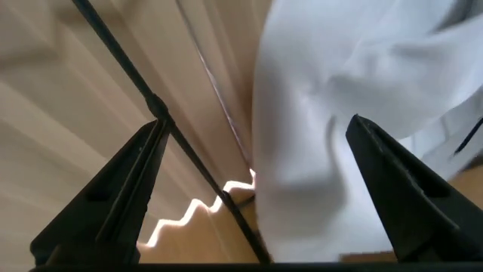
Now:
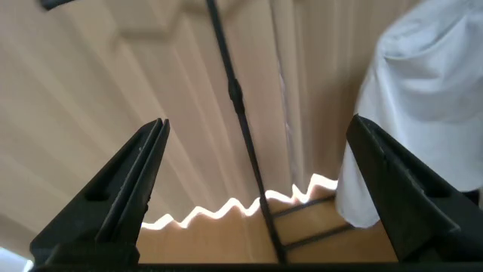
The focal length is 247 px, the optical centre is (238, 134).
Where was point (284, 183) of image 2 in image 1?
[240, 171]
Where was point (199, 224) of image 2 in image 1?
[167, 237]
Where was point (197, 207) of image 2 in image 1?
[160, 220]
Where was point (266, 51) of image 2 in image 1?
[183, 48]
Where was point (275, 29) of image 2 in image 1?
[187, 23]
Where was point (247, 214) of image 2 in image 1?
[213, 211]
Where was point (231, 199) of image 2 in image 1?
[193, 200]
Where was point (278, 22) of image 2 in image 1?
[187, 14]
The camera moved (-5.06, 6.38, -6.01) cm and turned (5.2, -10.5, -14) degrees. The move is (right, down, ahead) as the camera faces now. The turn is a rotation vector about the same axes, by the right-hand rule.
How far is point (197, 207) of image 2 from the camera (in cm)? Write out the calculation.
Match in image 1: (160, 220)
Lens distortion: small
With the camera's turn undone = (160, 220) rotated by (-5.2, 10.5, 14) degrees = (185, 225)
Disparity in y = 225 - 207 = 18 px
Pixels from centre = 225 - 134 = 91 px
Depth = (focal length * move down - pixels from centre * move ahead) / disparity = (247 * 6.38 - 91 * (-6.01)) / 18 = (1575.86 - (-546.91)) / 18 = 2122.77 / 18 = 117.9 cm
